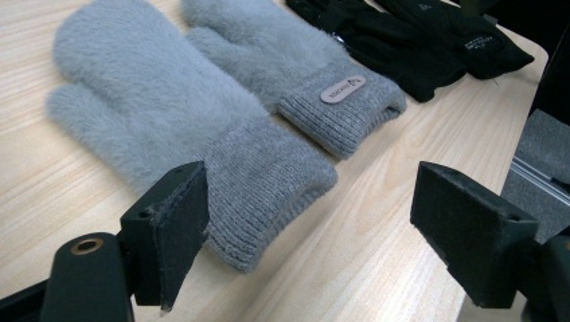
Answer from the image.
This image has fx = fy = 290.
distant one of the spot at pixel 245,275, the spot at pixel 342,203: The spot at pixel 342,203.
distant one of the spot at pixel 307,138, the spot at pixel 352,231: The spot at pixel 307,138.
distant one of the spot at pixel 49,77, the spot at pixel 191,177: The spot at pixel 49,77.
